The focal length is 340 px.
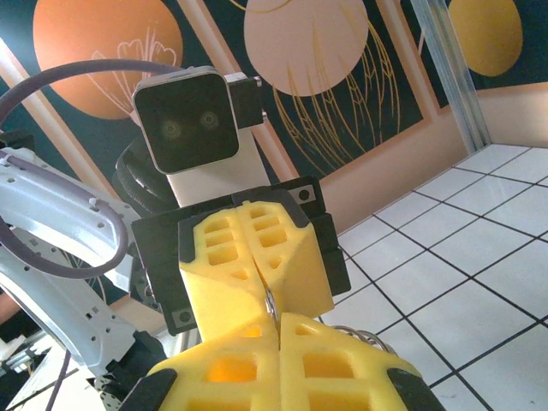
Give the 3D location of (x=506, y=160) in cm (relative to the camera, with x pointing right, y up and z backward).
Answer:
(44.1, 9.2, -63.4)

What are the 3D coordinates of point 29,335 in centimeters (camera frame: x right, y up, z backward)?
(-83.7, -43.2, -114.7)

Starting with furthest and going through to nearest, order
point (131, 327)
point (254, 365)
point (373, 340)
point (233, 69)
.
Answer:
point (233, 69) > point (131, 327) > point (373, 340) > point (254, 365)

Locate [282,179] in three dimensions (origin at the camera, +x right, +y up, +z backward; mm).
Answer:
(18, 64, -737)

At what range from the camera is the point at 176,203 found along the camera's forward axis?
0.776 feet

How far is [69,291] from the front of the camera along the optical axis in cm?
40.2

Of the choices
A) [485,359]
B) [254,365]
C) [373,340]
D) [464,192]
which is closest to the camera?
[254,365]

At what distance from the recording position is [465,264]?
461 mm

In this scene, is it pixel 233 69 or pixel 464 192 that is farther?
pixel 233 69

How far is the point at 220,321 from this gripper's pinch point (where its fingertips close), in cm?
2.5

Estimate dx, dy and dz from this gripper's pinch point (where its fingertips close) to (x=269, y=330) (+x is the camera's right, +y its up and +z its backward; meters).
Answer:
(-0.003, 0.006, 0.013)

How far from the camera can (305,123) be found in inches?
28.30

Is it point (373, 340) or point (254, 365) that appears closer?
point (254, 365)

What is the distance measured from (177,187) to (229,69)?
56.7cm

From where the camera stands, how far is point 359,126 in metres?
0.74

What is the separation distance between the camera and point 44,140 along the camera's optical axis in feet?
2.15

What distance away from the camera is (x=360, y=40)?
0.69 metres

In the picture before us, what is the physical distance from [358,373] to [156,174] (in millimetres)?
200

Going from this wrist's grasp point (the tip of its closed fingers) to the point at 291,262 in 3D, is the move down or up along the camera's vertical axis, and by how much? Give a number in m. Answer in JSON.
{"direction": "up", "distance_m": 0.017}

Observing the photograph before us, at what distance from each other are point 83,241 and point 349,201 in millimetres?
581

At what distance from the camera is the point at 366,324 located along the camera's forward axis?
0.46 m

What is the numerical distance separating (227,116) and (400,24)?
699 millimetres

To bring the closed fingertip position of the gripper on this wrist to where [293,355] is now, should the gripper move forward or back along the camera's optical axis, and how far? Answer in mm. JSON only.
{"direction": "back", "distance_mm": 25}

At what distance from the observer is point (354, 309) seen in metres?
0.50

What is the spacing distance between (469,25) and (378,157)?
11.78 inches

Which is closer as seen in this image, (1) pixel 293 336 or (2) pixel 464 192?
(1) pixel 293 336

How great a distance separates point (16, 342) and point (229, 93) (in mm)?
1373
